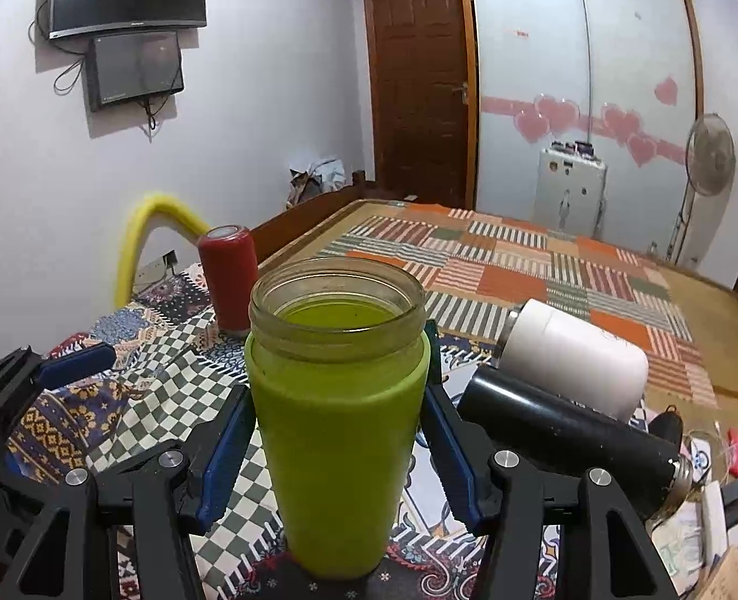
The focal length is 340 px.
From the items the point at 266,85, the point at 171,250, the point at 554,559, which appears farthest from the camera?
the point at 266,85

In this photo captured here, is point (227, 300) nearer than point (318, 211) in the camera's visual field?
Yes

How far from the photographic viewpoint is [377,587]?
0.497ft

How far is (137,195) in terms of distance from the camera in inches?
40.88

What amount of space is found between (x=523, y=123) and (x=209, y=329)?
2.023m

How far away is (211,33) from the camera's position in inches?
42.42

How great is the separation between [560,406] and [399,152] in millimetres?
2787

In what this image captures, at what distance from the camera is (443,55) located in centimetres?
206.1

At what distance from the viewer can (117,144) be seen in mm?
892

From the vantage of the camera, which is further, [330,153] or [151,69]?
[330,153]

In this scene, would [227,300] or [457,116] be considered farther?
[457,116]

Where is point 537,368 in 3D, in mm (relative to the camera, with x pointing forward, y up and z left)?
(243, -53, -136)

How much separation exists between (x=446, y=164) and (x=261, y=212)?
5.132 ft

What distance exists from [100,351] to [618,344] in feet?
1.232

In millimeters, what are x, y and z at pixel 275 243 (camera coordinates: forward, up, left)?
(989, 174, 280)

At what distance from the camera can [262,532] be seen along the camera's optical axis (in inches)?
7.17

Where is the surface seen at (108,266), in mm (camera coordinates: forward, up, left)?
(984, 134, 960)

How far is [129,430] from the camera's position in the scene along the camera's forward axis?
228mm

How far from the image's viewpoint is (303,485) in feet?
0.338

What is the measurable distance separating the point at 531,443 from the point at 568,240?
1147 mm

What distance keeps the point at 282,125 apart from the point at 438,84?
132.3cm

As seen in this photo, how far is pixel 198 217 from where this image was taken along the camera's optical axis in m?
1.341

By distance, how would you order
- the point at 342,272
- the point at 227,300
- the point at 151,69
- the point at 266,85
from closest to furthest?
the point at 342,272, the point at 227,300, the point at 151,69, the point at 266,85
